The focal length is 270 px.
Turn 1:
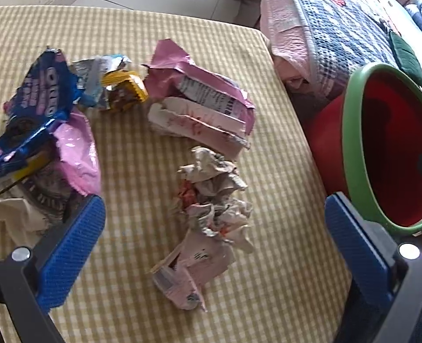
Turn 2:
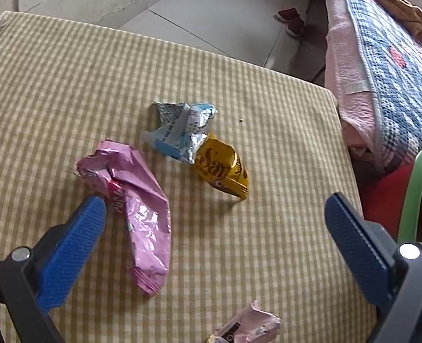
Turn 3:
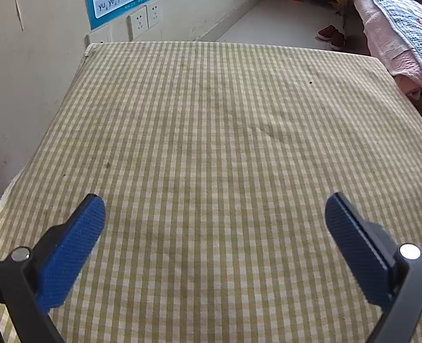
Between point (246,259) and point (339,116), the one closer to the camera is point (246,259).
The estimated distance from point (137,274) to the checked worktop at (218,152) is one hundred fifty-one millimetres.
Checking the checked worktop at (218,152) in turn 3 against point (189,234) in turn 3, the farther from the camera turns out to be the checked worktop at (218,152) in turn 3.
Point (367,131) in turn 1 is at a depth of four hundred fifty-three millimetres.
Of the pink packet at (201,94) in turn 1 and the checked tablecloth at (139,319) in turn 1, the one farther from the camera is the pink packet.
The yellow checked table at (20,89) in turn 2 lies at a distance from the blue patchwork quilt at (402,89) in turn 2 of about seven hundred twenty-nine millimetres.
